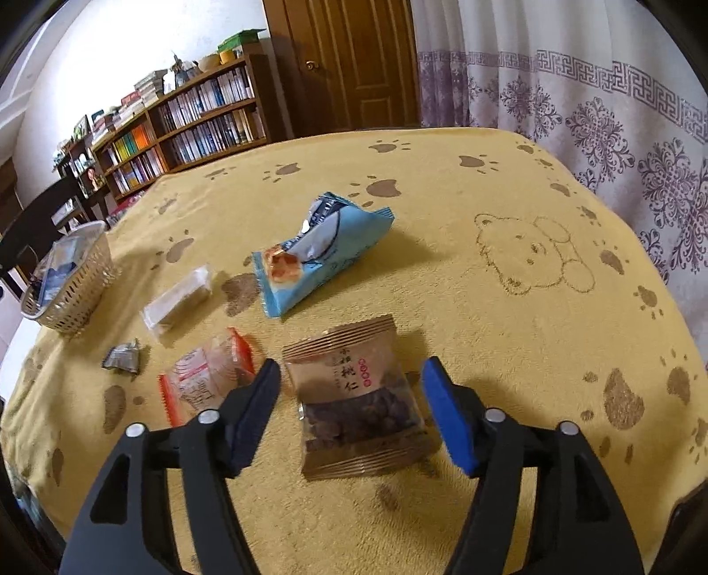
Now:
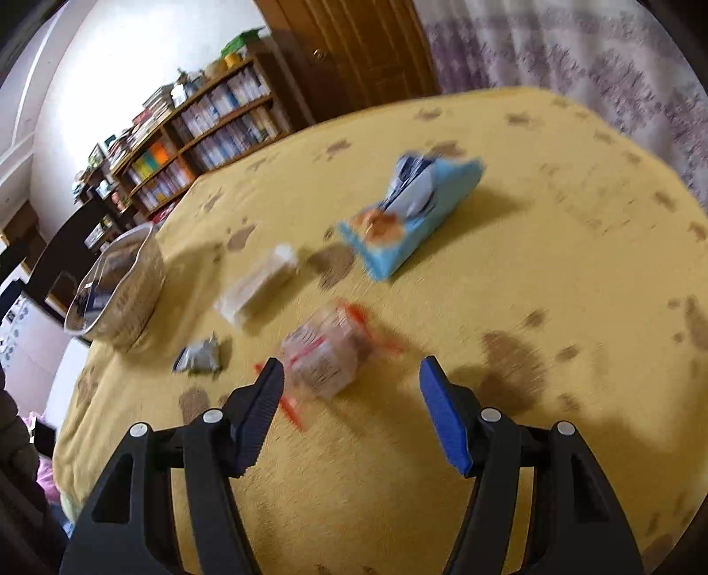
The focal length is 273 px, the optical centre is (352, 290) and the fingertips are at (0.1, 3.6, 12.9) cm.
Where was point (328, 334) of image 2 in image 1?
[210, 362]
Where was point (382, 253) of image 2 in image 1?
[278, 292]
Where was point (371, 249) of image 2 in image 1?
[270, 286]
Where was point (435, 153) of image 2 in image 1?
[368, 192]
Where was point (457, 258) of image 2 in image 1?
[350, 305]
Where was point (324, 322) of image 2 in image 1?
[216, 349]
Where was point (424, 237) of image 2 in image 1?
[321, 281]
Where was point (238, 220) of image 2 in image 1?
[182, 230]
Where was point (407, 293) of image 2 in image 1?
[294, 333]
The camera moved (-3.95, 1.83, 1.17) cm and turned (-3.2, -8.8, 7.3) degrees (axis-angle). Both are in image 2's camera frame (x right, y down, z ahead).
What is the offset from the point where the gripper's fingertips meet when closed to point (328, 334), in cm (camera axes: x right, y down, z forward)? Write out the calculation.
Same point in image 1: (210, 362)
Lens distortion: too large to triangulate
Depth by eye ~ 13.3 cm
Right of the camera = (x - centre x) * depth / focal length = (328 - 352) * 13.3 / 273 = -1.2 cm
Down from the camera = (y - centre y) * depth / focal length = (334 - 290) * 13.3 / 273 = 2.1 cm
Offset = (right, down, depth) - fingertips = (-1.2, 2.1, 13.3) - (0.1, 3.6, 12.9) = (-1.3, -1.5, 0.4) cm
Between the fingers? maybe
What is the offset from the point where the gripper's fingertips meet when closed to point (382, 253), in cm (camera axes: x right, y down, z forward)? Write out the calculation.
Same point in image 1: (278, 292)
Lens distortion: small
With the camera's turn undone = (278, 292) rotated by (3.2, 8.8, -7.3) degrees = (321, 283)
Parallax in x = 321 - 382 = -61 px
Pixels from centre = 321 - 352 = -31 px
Depth = (focal length * move right - pixels from centre * move ahead) / parallax = (273 * (-3.95) - (-31) * 1.17) / (-61) = (-1078.35 - (-36.27)) / (-61) = -1042.08 / (-61) = 17.1 cm
Right of the camera = (x - centre x) * depth / focal length = (382 - 352) * 17.1 / 273 = 1.9 cm
Down from the camera = (y - centre y) * depth / focal length = (253 - 290) * 17.1 / 273 = -2.3 cm
Offset = (right, down, depth) - fingertips = (1.9, -2.3, 17.1) - (0.1, 3.6, 12.9) = (1.8, -5.9, 4.2) cm
Between the fingers? no
